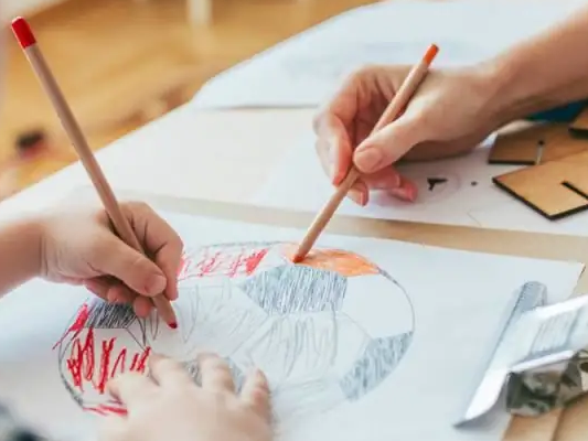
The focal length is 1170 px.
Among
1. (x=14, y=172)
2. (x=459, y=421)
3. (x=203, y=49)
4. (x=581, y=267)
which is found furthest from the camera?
(x=203, y=49)

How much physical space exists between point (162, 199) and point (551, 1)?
476 mm

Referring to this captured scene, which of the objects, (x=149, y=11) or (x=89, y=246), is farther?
(x=149, y=11)

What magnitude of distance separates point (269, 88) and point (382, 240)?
0.28 meters

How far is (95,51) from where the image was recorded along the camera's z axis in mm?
2552

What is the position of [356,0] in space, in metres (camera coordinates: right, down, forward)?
(0.14, -0.50, 2.69)

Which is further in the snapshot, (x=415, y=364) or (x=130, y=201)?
(x=130, y=201)

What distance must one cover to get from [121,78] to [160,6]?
45 cm

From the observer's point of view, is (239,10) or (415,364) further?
(239,10)

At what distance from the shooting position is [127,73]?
2422 millimetres

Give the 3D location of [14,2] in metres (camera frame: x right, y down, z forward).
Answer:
(-0.64, -0.50, 2.66)

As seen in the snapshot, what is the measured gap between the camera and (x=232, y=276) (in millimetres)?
715

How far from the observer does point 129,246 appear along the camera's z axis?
70 cm

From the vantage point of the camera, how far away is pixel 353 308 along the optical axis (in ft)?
2.21

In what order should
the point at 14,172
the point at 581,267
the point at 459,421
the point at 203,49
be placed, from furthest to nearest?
1. the point at 203,49
2. the point at 14,172
3. the point at 581,267
4. the point at 459,421

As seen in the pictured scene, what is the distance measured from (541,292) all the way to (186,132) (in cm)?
36

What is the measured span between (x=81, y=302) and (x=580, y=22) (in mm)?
436

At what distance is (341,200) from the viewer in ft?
2.51

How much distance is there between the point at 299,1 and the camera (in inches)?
107

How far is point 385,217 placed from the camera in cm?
78

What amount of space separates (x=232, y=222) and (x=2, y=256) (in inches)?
6.1

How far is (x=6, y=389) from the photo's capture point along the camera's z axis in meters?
0.63

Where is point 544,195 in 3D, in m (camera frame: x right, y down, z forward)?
(0.16, -0.02, 0.77)
